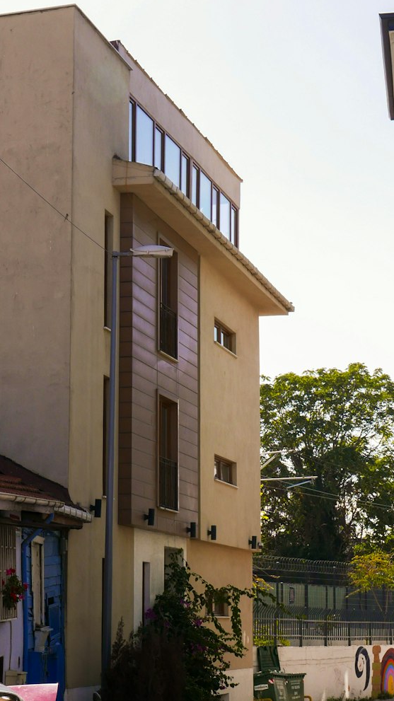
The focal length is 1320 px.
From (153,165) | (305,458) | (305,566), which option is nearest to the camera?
(153,165)

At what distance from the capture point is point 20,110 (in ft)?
74.6

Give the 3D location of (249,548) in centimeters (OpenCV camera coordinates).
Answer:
(132, 500, 3331)

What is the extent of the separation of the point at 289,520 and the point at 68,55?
42921 mm

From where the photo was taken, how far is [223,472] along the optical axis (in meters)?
32.0

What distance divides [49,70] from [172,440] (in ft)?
27.3

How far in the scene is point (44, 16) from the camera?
23.0m

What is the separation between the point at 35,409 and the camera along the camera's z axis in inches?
853

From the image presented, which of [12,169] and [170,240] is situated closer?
[12,169]

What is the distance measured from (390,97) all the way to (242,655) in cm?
1432

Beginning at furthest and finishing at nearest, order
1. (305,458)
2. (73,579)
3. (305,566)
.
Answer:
(305,458), (305,566), (73,579)

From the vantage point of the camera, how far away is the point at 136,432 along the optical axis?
953 inches

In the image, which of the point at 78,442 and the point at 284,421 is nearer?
the point at 78,442

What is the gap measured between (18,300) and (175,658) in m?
6.60

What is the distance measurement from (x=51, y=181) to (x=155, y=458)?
6.26 meters

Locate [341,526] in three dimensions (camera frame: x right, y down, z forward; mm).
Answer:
(6810, 8317, 62422)

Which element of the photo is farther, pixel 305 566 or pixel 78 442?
pixel 305 566

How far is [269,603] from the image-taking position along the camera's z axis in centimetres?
3740

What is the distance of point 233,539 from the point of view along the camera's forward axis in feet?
104

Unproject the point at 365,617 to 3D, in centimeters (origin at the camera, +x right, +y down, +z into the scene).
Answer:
(559, 889, 4392)

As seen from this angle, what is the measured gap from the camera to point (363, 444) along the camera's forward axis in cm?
6207

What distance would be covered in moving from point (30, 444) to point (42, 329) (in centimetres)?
192

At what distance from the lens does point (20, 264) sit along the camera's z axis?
73.0 ft
